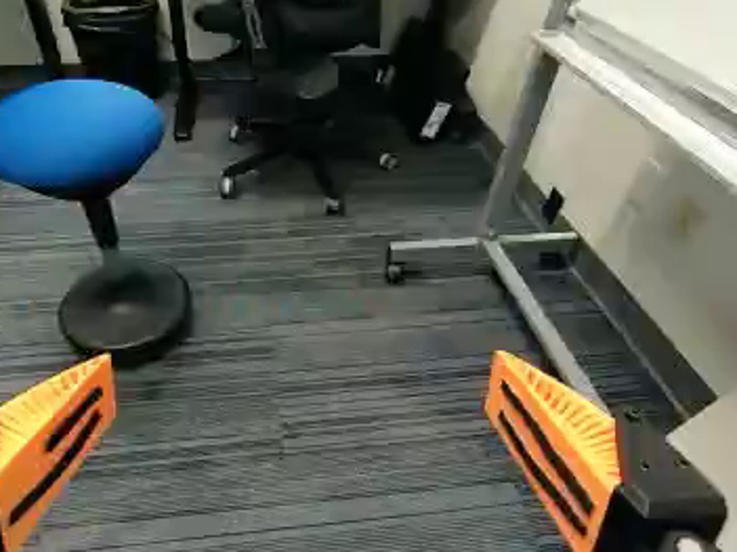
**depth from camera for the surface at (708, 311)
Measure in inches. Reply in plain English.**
Along the camera's viewing axis, the surface at (708, 311) is 44.8 inches out.

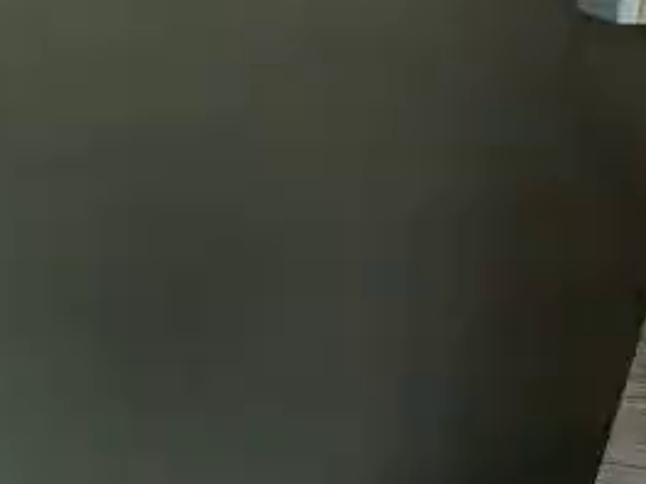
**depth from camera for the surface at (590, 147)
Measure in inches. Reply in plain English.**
Along the camera's viewing axis, the surface at (590, 147) is 23.5 inches out.

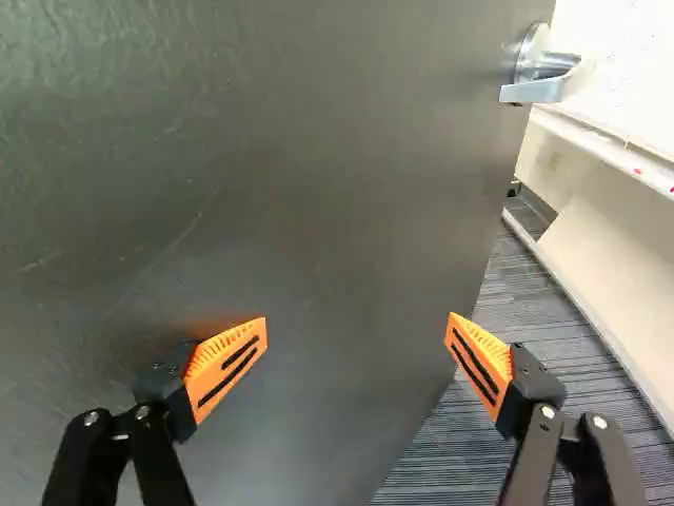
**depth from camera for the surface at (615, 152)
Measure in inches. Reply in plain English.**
Along the camera's viewing axis, the surface at (615, 152) is 29.7 inches out.

